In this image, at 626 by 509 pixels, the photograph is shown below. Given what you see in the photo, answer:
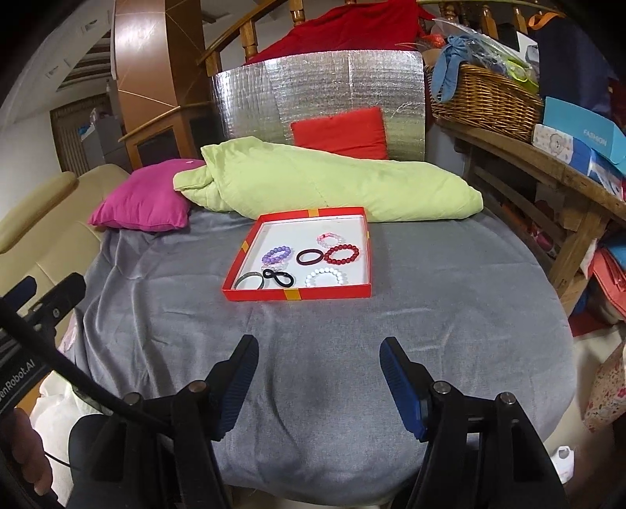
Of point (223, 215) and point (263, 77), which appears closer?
point (223, 215)

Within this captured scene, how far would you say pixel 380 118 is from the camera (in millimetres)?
873

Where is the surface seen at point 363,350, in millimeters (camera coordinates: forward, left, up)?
(318, -63, -103)

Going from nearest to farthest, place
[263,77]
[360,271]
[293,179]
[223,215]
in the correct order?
[360,271], [293,179], [223,215], [263,77]

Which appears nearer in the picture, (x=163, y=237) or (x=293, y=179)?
(x=293, y=179)

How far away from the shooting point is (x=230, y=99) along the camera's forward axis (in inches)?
34.42

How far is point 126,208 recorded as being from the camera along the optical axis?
570 mm

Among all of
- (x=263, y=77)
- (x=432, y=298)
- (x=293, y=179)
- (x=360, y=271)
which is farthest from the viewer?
(x=263, y=77)

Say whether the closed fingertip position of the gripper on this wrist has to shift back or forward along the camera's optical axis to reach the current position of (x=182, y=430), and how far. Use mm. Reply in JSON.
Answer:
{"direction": "back", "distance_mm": 78}

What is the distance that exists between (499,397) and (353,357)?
258 millimetres

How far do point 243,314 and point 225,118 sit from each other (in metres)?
1.066

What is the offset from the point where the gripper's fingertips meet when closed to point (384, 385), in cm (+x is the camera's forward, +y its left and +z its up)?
(14.7, -8.5, -10.2)

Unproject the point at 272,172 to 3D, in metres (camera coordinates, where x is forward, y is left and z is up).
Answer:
(0.564, 0.115, 0.262)

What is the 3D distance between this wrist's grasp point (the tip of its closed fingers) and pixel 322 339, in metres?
0.217

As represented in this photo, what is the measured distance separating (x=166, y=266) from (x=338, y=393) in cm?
54.2

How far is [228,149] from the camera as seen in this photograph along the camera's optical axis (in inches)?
24.62

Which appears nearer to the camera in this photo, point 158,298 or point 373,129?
point 158,298

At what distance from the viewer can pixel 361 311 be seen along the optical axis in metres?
0.369

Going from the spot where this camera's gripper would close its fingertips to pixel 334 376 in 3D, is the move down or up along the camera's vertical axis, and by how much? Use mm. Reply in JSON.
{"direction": "down", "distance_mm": 94}

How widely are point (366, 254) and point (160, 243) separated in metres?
0.648

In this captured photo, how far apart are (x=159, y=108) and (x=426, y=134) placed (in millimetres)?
1258

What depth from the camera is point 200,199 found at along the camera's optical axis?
61.9 cm

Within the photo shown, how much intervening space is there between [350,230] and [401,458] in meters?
0.451

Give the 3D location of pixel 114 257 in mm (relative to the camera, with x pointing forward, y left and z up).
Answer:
(583, 669, 60)

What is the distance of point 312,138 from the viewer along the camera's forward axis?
37.39 inches

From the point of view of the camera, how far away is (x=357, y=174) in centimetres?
55.2

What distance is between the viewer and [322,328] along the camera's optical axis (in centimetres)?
35.5
